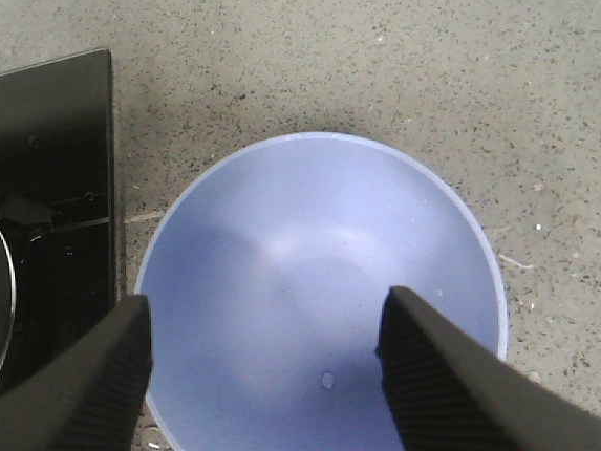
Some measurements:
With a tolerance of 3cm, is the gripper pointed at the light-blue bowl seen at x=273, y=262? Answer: no
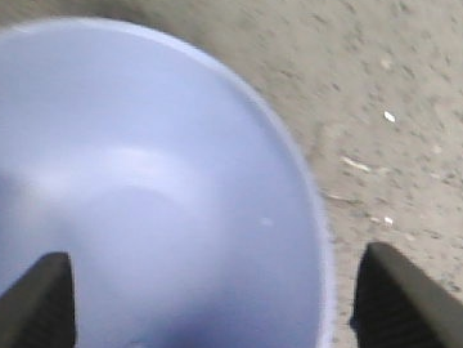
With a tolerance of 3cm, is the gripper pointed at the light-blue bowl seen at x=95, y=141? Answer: no
